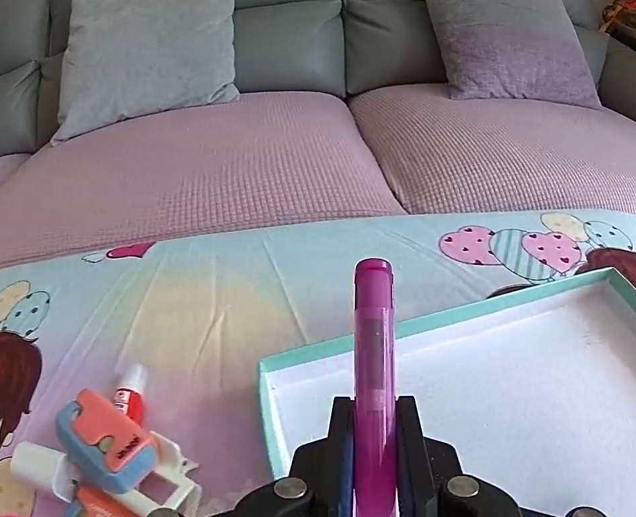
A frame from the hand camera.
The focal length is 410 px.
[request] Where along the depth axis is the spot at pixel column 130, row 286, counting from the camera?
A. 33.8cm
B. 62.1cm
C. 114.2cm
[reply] A
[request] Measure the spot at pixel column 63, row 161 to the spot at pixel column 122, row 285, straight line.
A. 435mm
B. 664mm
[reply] A
